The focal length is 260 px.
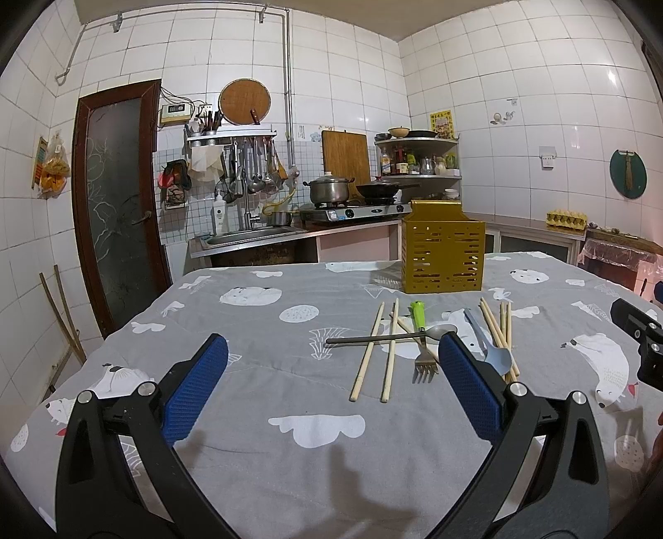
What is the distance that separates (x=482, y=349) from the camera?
0.26 m

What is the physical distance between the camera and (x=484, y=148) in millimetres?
1687

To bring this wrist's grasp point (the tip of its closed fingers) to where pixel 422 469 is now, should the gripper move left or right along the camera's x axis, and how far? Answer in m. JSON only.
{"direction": "right", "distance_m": 0.064}

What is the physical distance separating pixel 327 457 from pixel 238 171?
159.2 cm

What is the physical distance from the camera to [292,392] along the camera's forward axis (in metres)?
0.23

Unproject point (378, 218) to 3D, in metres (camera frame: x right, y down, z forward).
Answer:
(0.293, -0.289, 1.571)

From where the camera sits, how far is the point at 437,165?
1.93m

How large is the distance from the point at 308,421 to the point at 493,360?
0.21 metres

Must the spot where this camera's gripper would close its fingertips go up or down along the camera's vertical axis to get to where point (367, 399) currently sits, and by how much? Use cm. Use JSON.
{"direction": "down", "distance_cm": 8.9}

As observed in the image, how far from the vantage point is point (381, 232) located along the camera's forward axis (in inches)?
61.88

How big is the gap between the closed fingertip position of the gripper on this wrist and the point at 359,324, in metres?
0.23

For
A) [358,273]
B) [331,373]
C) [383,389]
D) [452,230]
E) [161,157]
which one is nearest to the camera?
[383,389]

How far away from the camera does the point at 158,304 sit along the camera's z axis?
0.42 m

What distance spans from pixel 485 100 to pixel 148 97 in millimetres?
2525

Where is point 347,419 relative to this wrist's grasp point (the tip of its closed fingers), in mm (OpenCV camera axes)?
(13, 96, 58)

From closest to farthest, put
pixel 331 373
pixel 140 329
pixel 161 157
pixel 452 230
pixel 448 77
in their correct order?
pixel 331 373, pixel 140 329, pixel 452 230, pixel 161 157, pixel 448 77

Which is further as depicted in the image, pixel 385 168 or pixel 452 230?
pixel 385 168

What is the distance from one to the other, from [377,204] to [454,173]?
893 mm

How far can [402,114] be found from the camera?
2.19 m

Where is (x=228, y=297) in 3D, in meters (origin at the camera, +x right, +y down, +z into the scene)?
(-0.195, 0.063, 0.456)

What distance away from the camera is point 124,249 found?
1.25m

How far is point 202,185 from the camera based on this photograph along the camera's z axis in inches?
56.26

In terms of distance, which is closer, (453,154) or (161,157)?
(161,157)

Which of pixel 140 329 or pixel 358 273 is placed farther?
pixel 358 273

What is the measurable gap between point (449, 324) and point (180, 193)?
1443mm

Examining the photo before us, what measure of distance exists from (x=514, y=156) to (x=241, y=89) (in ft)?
6.79

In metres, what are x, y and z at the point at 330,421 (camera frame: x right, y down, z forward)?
(-0.001, 0.132, 0.188)
